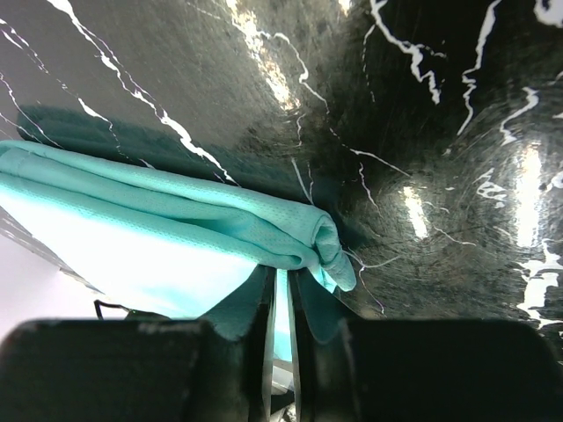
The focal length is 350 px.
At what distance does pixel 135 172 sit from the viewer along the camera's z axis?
145 mm

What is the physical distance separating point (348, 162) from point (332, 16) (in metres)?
0.04

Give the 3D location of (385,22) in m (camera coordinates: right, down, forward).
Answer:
(0.018, -0.034, 0.061)

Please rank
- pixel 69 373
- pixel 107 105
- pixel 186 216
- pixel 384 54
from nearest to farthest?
pixel 69 373
pixel 384 54
pixel 107 105
pixel 186 216

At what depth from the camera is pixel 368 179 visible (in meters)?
0.10

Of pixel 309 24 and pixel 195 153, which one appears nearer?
pixel 309 24

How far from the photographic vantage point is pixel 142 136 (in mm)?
129

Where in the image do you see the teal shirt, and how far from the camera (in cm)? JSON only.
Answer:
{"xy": [177, 224], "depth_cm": 14.2}

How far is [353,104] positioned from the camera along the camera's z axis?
0.256ft

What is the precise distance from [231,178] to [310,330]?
73 millimetres

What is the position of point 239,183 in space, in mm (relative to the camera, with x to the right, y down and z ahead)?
(-17, -12, 128)

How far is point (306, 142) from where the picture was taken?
0.313ft

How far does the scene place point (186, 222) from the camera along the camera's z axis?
143mm

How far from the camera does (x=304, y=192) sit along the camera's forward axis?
0.378 feet

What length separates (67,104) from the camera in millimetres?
132

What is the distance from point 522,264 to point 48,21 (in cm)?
15.4

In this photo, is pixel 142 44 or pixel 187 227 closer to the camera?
pixel 142 44

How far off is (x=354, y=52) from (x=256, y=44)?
0.02 metres
